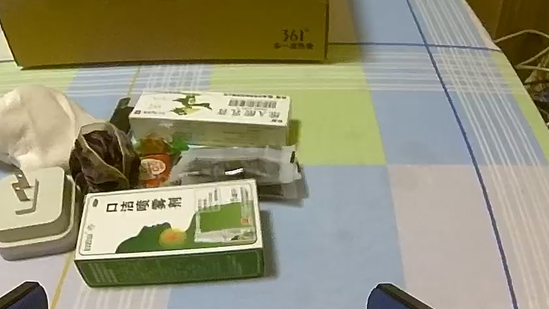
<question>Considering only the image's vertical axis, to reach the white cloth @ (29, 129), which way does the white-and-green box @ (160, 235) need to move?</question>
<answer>up</answer>
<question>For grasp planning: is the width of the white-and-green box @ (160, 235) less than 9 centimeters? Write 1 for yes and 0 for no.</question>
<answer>1</answer>
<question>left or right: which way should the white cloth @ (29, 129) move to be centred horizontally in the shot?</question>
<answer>right</answer>
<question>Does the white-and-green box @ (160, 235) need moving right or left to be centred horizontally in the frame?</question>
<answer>right</answer>
